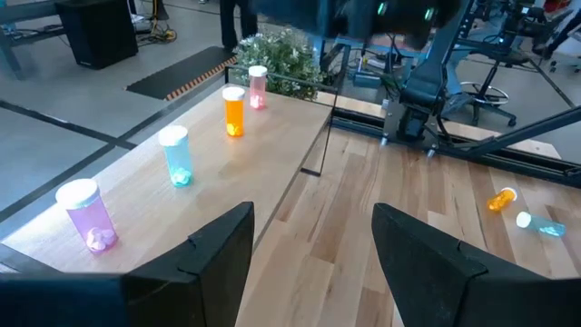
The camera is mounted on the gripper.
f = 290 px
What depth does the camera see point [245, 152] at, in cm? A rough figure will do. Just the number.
37
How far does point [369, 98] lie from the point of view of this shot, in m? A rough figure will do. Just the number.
2.44
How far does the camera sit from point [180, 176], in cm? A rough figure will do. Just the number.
31
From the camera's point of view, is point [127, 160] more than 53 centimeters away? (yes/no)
No
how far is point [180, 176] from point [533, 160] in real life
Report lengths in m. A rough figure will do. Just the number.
0.74
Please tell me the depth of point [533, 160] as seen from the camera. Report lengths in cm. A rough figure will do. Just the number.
65
